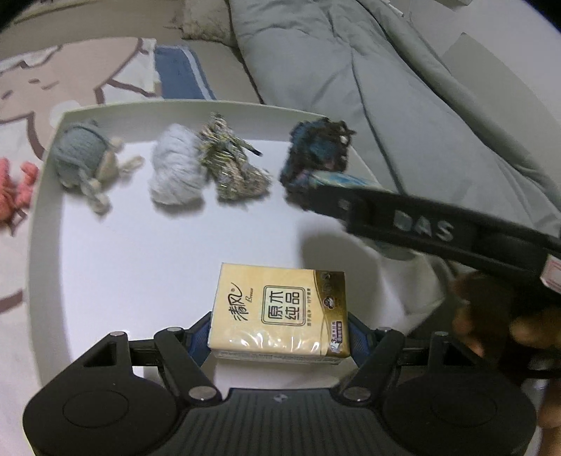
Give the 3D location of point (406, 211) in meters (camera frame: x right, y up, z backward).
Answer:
(0.043, 0.015, -0.081)

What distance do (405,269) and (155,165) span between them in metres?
0.259

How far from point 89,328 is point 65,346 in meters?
0.024

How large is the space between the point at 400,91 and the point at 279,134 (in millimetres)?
194

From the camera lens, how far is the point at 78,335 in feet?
0.429

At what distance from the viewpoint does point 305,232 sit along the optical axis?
25.5cm

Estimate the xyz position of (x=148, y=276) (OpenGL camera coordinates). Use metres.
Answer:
(-0.096, -0.015, -0.173)

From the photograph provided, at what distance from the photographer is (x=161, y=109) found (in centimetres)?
20.7

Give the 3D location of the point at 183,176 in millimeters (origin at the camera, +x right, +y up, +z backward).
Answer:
(-72, 59, -180)

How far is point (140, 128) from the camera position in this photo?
0.695 ft

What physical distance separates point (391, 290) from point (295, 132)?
0.196 meters

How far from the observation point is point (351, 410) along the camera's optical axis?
54 mm

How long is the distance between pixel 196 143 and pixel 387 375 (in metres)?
0.212

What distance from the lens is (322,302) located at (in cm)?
13.1

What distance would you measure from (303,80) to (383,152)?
17.2 cm

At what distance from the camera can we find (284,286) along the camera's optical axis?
13.5 centimetres

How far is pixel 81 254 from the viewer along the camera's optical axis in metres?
0.155

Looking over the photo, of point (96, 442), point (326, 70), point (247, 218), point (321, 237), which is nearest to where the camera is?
point (96, 442)

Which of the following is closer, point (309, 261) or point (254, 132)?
point (309, 261)

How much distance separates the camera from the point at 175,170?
176mm

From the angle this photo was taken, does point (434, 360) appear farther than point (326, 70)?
No

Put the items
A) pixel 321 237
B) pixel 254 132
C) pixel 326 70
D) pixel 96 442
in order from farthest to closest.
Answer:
pixel 326 70, pixel 254 132, pixel 321 237, pixel 96 442

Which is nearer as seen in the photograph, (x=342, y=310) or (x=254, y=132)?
(x=342, y=310)
